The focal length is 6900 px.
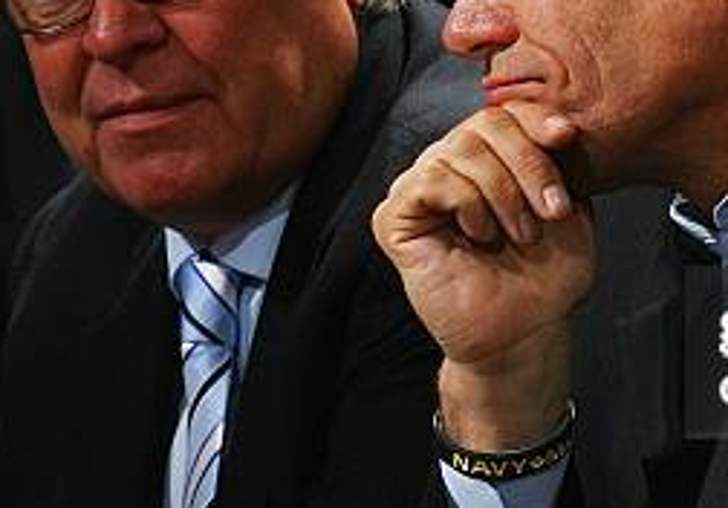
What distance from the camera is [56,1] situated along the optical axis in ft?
16.8

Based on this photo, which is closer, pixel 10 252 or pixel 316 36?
pixel 316 36

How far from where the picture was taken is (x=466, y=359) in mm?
4322

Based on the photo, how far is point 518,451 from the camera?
170 inches

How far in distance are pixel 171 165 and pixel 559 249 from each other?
690 millimetres

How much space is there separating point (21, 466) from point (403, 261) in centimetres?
91

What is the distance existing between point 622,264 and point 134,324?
694 mm

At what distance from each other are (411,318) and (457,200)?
1.64ft

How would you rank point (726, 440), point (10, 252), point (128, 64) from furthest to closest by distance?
point (10, 252), point (128, 64), point (726, 440)

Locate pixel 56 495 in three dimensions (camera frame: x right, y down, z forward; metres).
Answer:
(-0.23, 0.18, 5.18)

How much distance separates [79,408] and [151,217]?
16cm

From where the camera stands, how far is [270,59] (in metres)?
5.08

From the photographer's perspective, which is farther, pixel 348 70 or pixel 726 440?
pixel 348 70

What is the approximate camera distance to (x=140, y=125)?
5016 millimetres

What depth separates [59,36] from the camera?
509cm

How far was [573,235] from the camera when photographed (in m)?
4.39

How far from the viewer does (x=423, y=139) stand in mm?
5043

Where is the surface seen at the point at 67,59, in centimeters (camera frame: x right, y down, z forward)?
(-22, -14, 509)

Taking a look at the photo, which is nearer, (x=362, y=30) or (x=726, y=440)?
(x=726, y=440)

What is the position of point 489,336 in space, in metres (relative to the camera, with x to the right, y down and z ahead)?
(0.08, 0.05, 4.30)

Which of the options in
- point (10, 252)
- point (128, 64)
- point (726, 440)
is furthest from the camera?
point (10, 252)

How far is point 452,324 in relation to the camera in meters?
4.34

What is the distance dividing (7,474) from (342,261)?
0.48m
